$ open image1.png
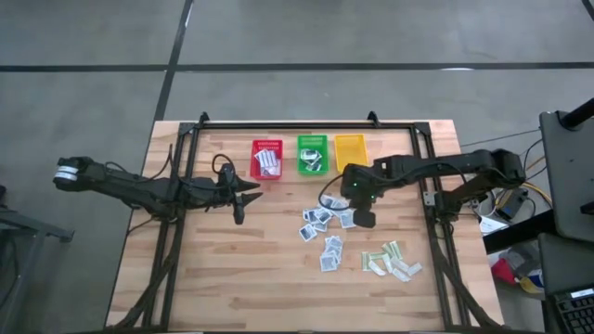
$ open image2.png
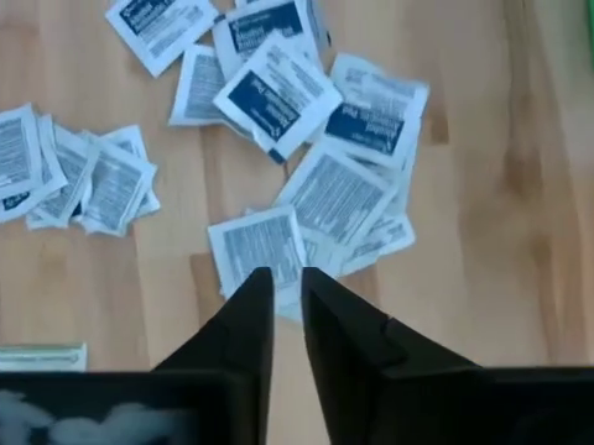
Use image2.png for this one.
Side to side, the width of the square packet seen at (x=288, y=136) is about fifty-one millimetres.
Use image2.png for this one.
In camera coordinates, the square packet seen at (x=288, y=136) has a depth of two hundred nine millimetres.
